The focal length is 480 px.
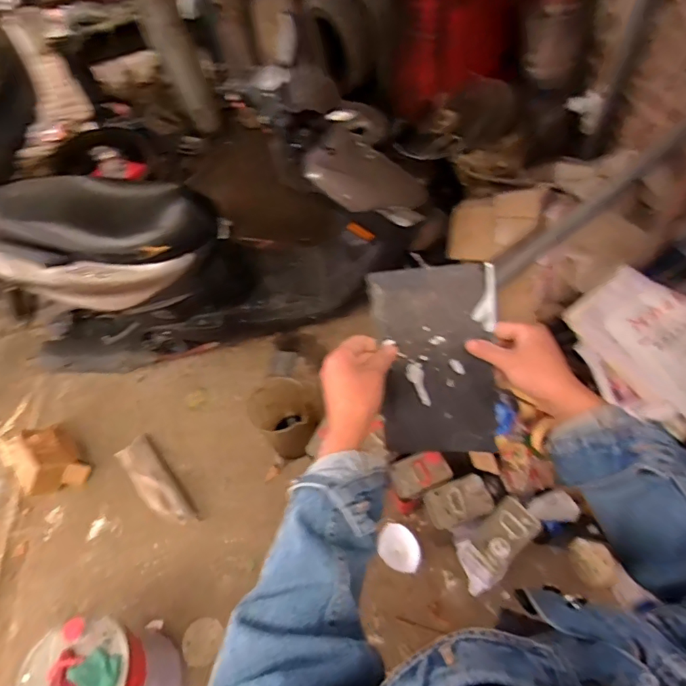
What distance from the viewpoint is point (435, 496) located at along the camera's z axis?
4.290ft

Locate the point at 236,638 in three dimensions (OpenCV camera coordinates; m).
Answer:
(-0.080, 0.222, 0.364)

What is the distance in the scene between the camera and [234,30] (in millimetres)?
2335

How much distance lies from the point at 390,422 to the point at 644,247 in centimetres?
116.2

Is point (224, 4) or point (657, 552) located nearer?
point (657, 552)

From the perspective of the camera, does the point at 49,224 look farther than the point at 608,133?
No

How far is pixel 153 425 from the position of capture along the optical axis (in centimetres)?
183.0

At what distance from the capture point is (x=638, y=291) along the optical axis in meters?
1.104

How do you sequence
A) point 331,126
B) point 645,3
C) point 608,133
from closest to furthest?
point 331,126 < point 645,3 < point 608,133

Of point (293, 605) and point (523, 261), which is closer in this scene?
point (293, 605)

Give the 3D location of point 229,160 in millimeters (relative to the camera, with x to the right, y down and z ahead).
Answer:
(-631, -1011, 2694)

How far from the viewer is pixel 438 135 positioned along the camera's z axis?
6.723 ft

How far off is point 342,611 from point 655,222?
154.9cm

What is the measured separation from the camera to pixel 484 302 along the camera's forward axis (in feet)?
1.809

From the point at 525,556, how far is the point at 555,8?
1.964 meters

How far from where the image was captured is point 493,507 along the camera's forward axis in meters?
1.250

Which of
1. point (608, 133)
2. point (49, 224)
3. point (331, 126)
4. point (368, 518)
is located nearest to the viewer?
point (368, 518)

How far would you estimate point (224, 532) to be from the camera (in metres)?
1.510

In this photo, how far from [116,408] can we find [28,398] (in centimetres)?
44.4

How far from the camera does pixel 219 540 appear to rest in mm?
1500

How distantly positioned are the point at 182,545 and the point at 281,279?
3.111 feet

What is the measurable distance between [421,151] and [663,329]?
1.323m

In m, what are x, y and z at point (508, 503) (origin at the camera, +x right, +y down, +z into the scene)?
(0.432, 0.419, 1.263)
